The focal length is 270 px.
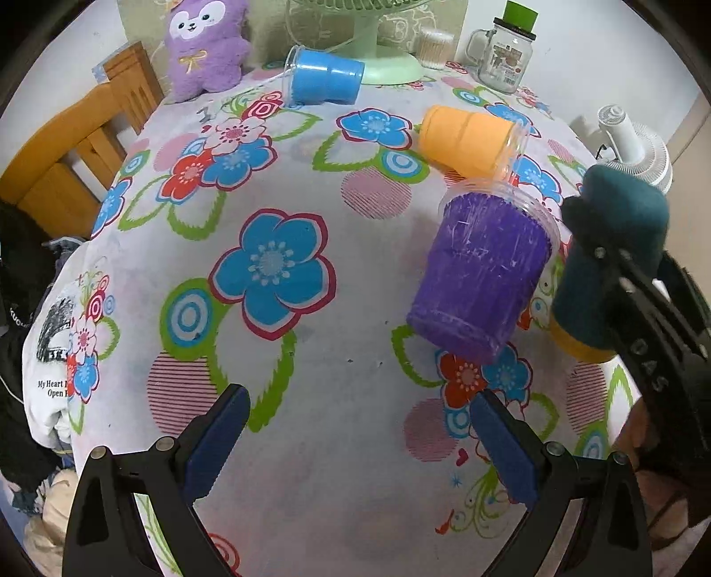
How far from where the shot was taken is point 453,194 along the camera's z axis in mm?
135

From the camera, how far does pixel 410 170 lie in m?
0.208

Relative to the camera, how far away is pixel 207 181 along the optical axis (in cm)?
20.0

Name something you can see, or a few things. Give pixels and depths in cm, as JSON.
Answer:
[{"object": "orange cup", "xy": [471, 140], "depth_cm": 16.1}, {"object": "blue cup", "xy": [325, 82], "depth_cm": 21.1}, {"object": "purple cup", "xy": [482, 271], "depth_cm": 11.2}]

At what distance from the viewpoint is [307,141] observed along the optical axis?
21.9cm

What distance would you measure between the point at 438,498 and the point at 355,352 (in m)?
0.103

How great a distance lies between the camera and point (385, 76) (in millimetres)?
269

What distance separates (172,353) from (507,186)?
0.727ft

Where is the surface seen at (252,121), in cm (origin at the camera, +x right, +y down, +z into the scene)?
(-11.8, -20.9, 23.4)

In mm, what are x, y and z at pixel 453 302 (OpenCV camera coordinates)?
(42, -3, 115)

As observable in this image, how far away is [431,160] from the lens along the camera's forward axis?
0.213 m

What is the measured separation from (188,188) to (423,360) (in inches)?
9.60

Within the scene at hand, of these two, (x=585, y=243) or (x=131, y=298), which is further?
(x=131, y=298)

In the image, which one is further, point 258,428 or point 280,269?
point 280,269

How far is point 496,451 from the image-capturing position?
0.082 meters

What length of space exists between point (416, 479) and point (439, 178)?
0.225 meters

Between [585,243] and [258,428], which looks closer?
[585,243]

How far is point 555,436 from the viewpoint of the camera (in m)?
0.139
